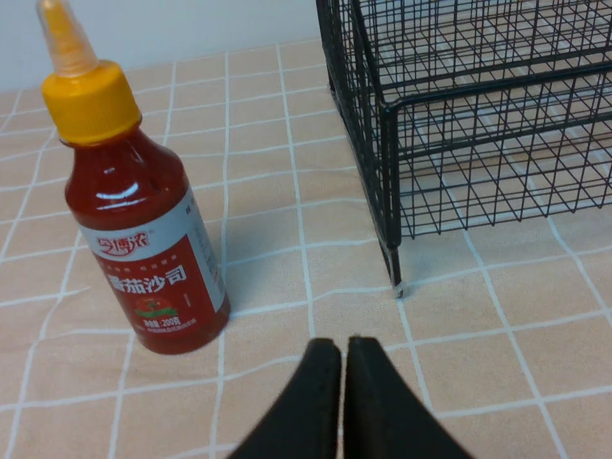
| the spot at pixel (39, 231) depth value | 15.7 inches |
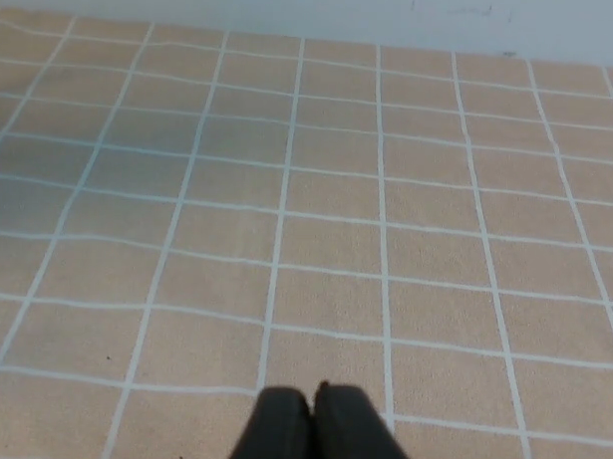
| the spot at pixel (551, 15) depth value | 22.7 inches |
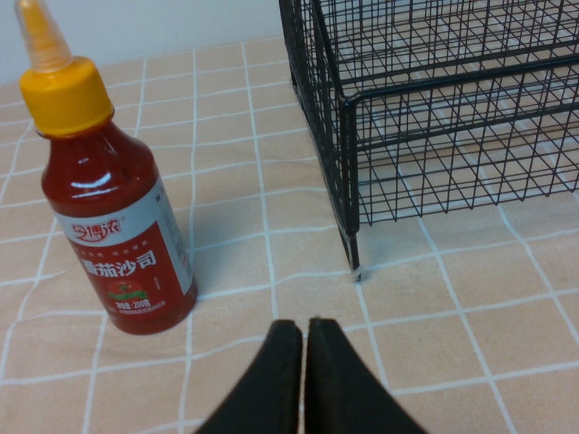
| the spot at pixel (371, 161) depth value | 15.5 inches |
